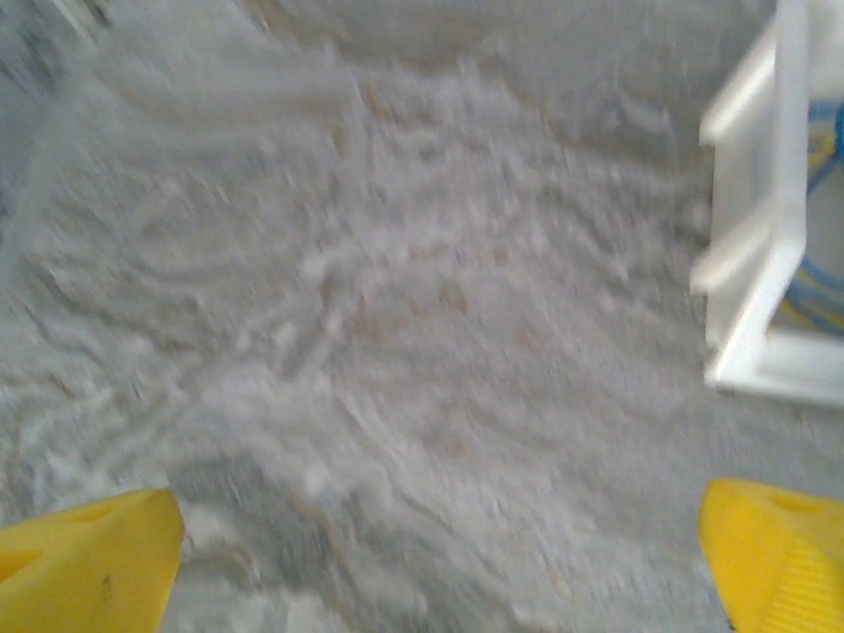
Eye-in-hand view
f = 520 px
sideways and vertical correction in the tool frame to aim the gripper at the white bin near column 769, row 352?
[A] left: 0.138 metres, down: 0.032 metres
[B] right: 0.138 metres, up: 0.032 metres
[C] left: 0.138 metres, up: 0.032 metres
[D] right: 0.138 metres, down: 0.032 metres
D
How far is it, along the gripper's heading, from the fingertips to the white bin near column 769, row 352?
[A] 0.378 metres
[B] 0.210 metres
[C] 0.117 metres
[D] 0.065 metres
C
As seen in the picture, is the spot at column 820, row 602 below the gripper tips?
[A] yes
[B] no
A
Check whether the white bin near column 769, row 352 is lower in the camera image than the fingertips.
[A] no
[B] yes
A
